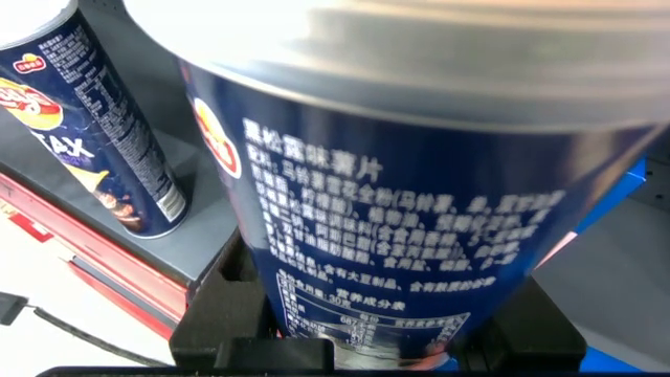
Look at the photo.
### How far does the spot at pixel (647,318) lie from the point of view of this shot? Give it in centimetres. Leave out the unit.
31.2

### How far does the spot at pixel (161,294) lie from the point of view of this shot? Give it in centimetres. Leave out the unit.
33.3

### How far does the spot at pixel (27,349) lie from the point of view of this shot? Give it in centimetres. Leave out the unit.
110.9

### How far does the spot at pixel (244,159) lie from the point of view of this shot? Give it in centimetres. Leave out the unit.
4.9

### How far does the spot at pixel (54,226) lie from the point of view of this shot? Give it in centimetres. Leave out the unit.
37.3

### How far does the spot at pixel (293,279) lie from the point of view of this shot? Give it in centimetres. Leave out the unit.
6.6

